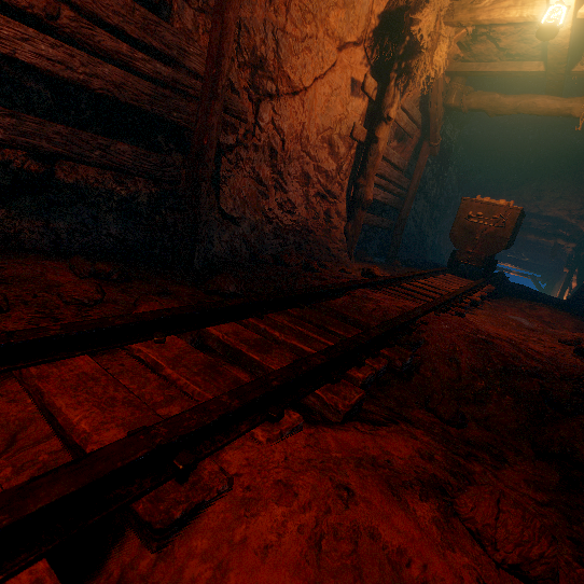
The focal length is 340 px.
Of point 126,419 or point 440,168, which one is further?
point 440,168

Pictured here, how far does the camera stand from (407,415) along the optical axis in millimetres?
1767

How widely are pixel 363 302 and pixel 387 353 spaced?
1047 millimetres

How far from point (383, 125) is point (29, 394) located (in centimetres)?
632

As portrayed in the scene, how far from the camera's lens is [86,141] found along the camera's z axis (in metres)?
2.83

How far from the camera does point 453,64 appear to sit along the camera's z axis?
7.35 m

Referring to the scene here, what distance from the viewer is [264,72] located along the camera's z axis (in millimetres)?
4379

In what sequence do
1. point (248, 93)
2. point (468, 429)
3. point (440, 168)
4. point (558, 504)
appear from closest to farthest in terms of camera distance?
1. point (558, 504)
2. point (468, 429)
3. point (248, 93)
4. point (440, 168)

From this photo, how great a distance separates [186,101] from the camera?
3414mm

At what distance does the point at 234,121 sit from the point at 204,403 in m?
4.03

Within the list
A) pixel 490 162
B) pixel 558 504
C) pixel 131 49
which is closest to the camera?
pixel 558 504

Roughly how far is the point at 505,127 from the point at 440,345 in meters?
11.0

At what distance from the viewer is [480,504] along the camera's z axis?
988 millimetres

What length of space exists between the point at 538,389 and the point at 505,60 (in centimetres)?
737

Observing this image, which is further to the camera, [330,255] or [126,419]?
[330,255]

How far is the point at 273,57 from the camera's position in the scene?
14.5ft

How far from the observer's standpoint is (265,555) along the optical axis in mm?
771

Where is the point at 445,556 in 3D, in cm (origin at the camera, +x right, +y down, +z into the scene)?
(41, 70, 87)

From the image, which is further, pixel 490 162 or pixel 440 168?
pixel 490 162

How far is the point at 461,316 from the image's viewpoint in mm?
3690

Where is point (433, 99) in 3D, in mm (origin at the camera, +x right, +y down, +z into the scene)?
(2907, -3906, 7266)

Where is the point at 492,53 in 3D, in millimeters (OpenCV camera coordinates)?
(3851, -4535, 6832)

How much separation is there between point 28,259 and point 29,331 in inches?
64.8
